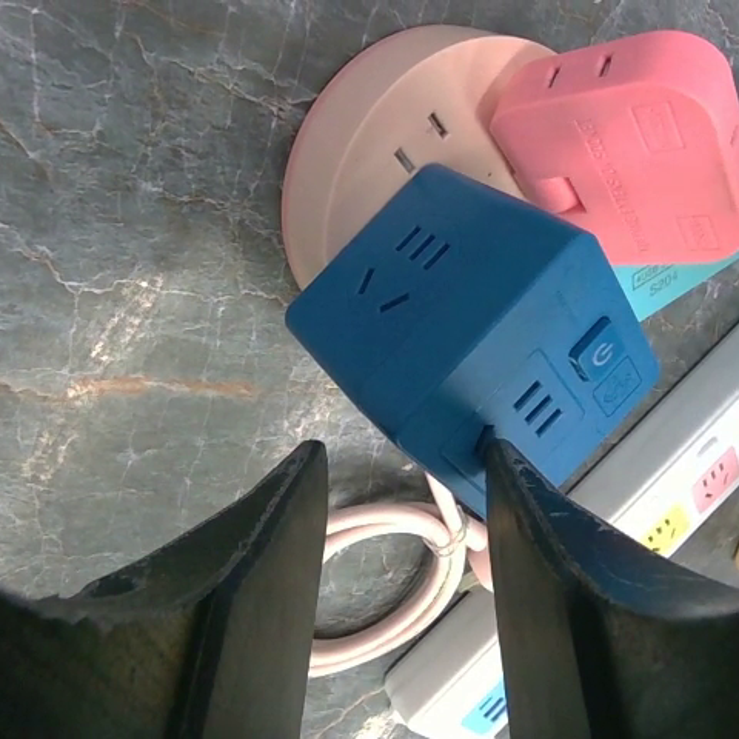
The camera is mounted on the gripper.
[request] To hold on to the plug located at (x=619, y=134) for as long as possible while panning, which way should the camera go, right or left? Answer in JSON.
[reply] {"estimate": "right"}
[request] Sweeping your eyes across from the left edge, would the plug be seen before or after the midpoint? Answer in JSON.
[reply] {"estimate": "after"}
